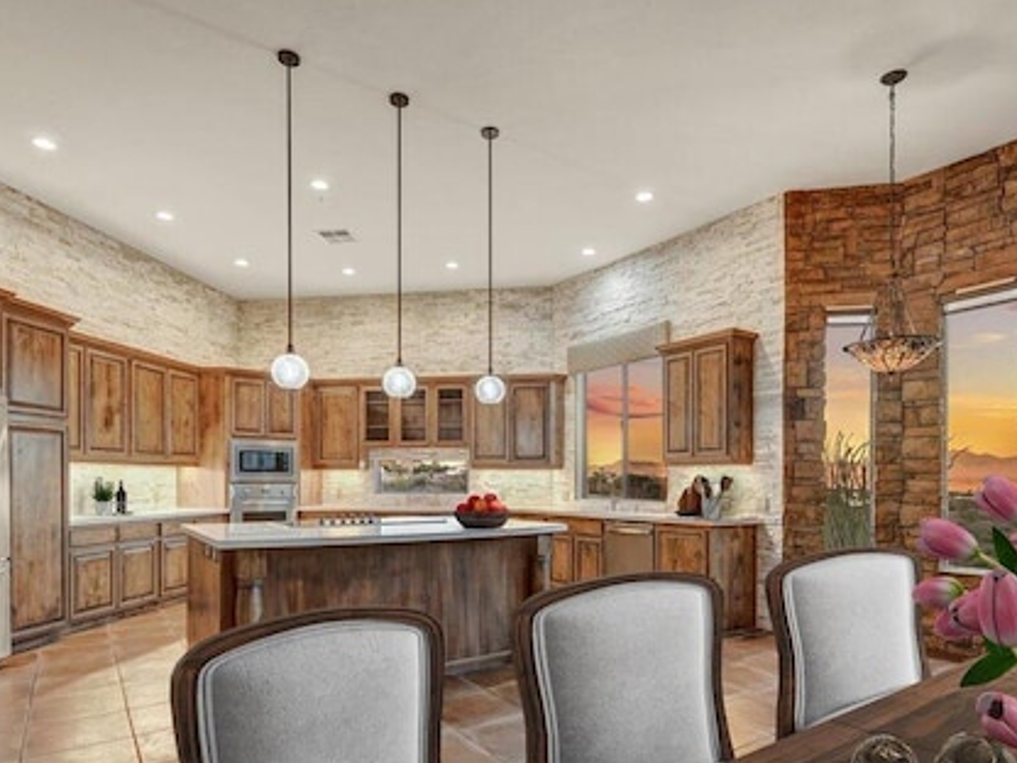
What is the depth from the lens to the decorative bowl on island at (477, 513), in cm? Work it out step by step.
Edge pixels: (453, 513), (509, 510)
Actual size across the line of sight ~ 34.9 cm
Size in pixels = sqrt((509 - 453)**2 + (513 - 510)**2) = 56 px
Focal length ~ 660 px
Depth = focal length * actual size / size in pixels = 660 * 34.9 / 56 = 411.3 cm
